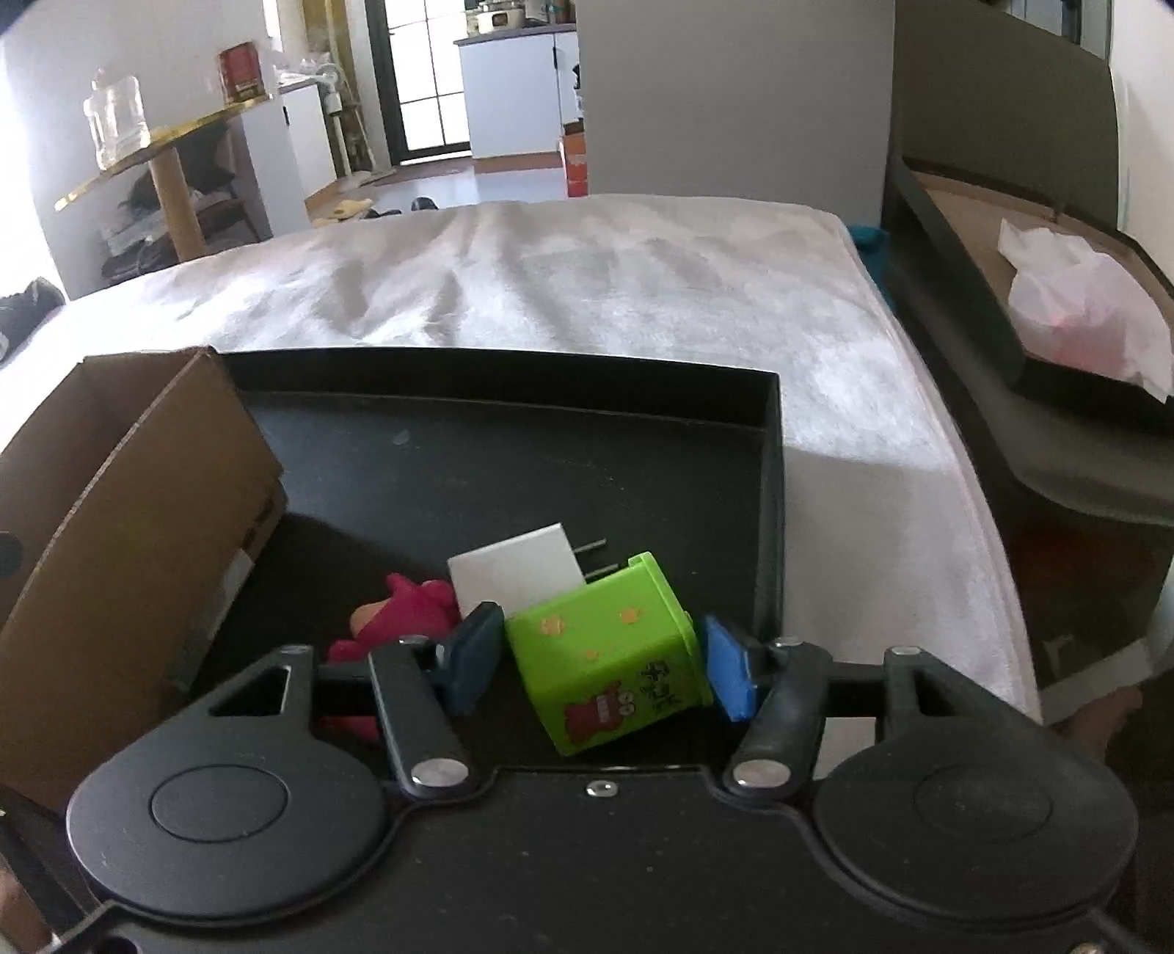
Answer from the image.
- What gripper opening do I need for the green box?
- Somewhere near 0.044 meters.
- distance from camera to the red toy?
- Roughly 0.174 meters from the viewpoint.
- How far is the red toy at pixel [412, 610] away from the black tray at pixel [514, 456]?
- Roughly 0.108 meters.
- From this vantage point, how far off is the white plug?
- It's about 0.195 meters away.
